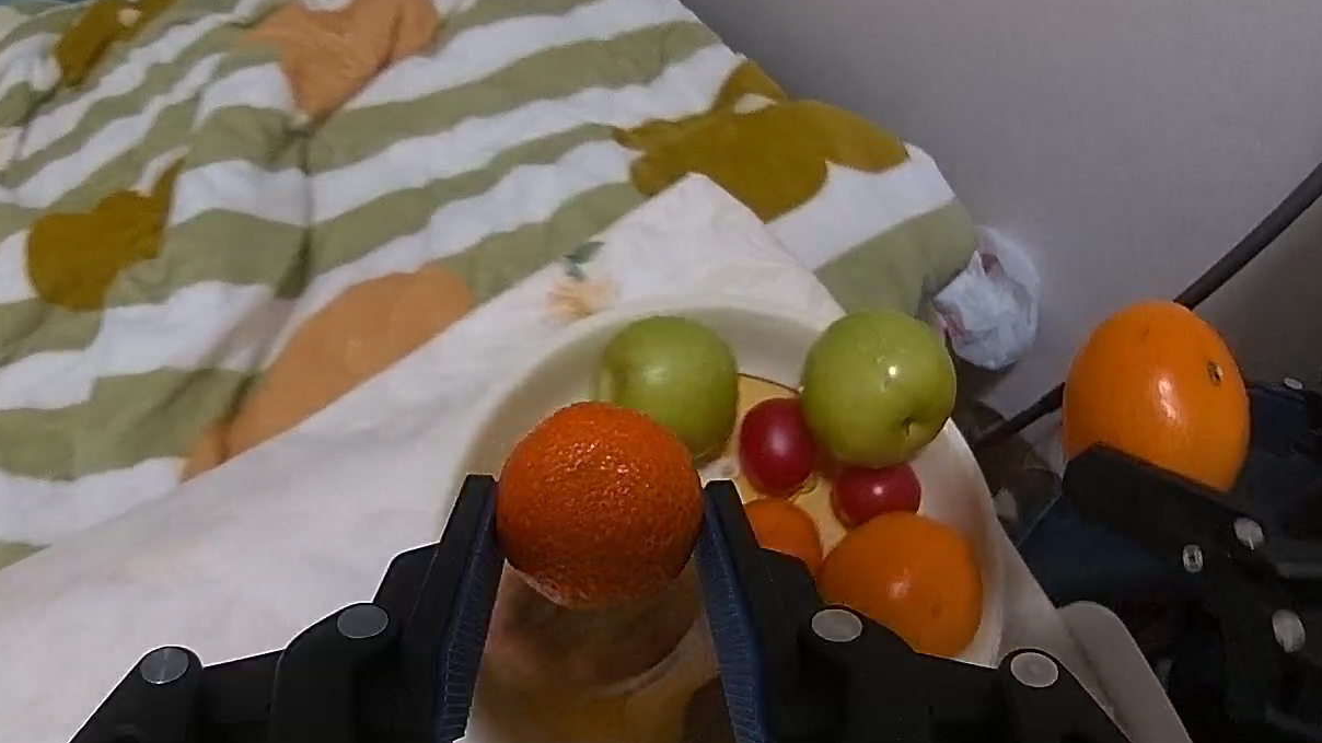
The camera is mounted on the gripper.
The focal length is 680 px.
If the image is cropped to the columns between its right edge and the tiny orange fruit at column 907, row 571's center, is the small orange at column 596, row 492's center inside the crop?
no

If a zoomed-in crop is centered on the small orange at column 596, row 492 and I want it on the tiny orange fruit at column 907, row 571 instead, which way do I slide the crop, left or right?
right

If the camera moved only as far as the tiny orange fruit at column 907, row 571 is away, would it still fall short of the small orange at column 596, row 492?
no

